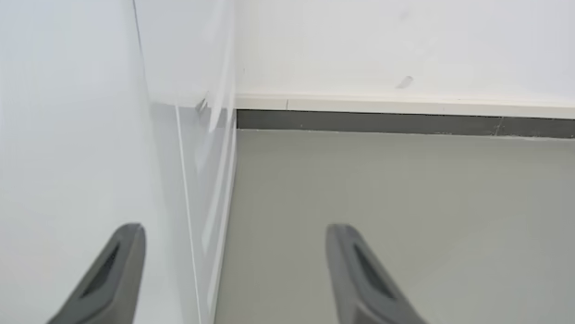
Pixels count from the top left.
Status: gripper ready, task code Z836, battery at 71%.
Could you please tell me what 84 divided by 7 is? 12
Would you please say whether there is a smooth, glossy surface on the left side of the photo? Yes, there is.
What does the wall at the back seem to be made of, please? It seems to be made of plaster or painted board.
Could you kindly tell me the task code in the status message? Z836
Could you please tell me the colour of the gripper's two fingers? Grey
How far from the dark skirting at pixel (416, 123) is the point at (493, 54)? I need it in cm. ~17.0 cm
